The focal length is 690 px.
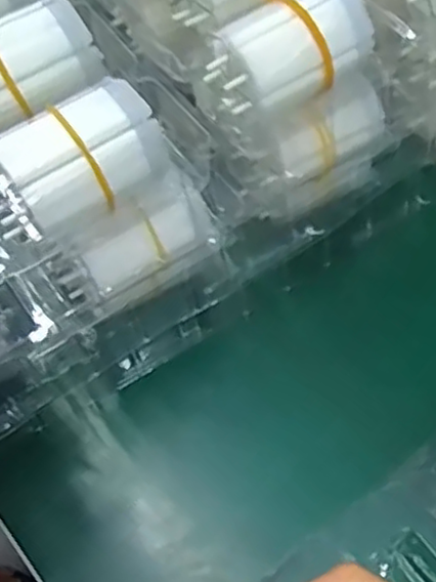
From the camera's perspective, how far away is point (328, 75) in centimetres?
27.6

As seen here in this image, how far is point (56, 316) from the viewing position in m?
0.28

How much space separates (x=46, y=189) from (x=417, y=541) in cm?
19.4

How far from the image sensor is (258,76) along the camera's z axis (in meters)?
0.27

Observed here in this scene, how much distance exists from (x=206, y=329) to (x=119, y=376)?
0.152 ft

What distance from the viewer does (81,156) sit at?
9.56 inches

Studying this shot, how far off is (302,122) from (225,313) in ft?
0.30

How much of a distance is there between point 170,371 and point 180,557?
8.7 cm

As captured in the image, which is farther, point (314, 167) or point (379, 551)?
point (314, 167)

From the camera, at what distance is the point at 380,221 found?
35.7cm

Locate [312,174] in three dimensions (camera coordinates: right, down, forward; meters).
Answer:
(0.043, -0.051, 0.312)

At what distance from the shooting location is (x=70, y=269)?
0.27 metres

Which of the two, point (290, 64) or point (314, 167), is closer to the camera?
point (290, 64)

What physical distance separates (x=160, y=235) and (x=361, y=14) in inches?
4.57

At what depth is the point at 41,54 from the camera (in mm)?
273

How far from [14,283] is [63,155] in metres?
0.05

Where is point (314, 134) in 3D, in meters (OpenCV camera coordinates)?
(0.042, -0.065, 0.300)

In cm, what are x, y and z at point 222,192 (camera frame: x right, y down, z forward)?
(0.3, -4.2, 30.5)

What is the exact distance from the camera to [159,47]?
0.34 metres

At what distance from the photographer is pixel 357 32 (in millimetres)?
277
